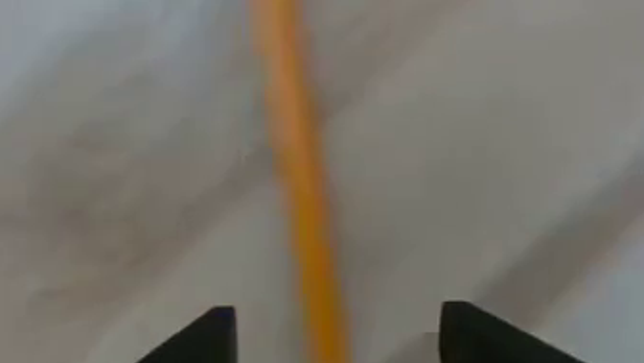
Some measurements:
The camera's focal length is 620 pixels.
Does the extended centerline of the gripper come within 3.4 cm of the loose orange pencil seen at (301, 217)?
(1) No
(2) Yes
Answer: (2)
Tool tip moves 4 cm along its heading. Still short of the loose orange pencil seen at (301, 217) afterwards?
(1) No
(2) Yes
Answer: (1)
